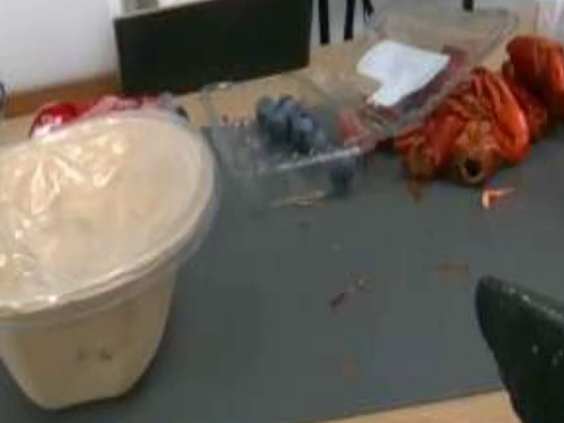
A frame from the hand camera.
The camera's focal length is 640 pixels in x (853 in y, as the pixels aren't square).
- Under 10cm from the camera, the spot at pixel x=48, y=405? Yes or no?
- No.
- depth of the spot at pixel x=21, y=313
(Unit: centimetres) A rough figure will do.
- Approx. 21cm.
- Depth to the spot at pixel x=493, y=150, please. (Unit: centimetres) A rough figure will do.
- Approx. 44cm.
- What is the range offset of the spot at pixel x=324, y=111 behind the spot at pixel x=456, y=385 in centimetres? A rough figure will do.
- Approx. 27cm.
